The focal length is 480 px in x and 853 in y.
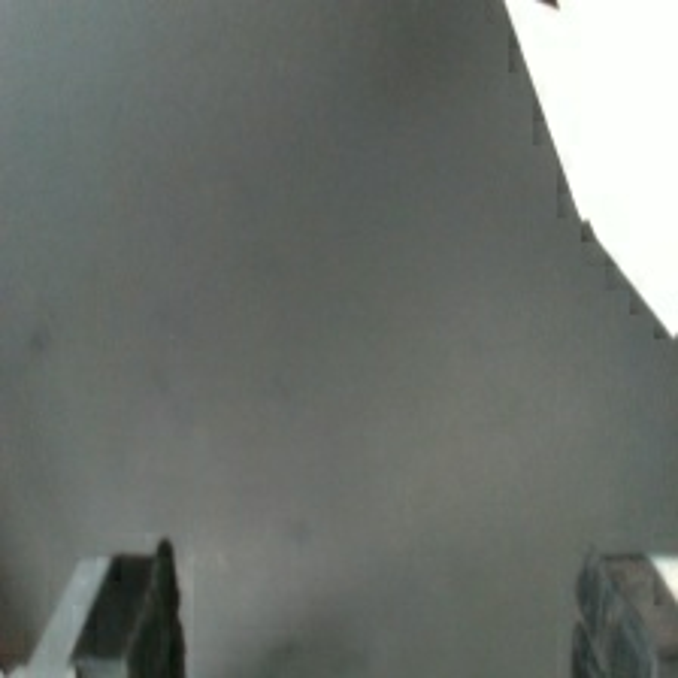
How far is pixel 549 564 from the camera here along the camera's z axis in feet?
0.529

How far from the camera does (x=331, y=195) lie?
132 millimetres

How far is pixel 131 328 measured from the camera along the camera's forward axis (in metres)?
0.144

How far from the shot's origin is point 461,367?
0.144 meters

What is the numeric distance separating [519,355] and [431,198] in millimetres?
39

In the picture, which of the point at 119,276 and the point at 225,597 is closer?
the point at 119,276

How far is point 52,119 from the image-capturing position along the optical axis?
0.129 meters

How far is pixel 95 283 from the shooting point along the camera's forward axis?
0.141 metres

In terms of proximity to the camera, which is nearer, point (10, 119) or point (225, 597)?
point (10, 119)

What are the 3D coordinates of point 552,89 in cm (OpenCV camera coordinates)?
(5.4, -3.5, 12.3)

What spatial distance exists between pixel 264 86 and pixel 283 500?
0.247 ft

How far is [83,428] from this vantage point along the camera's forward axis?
153 millimetres

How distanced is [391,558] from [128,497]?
89 millimetres

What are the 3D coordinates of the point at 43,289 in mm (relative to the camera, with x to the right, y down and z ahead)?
(-88, -7, 142)

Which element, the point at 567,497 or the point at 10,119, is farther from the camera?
the point at 567,497

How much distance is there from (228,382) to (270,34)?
0.197 feet

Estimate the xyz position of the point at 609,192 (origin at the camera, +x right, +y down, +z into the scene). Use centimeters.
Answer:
(7.1, -2.1, 12.9)

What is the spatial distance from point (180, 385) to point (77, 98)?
0.053m

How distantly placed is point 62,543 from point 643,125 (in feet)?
0.630

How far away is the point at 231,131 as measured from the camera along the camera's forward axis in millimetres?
129

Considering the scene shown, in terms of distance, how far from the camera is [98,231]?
0.137 meters
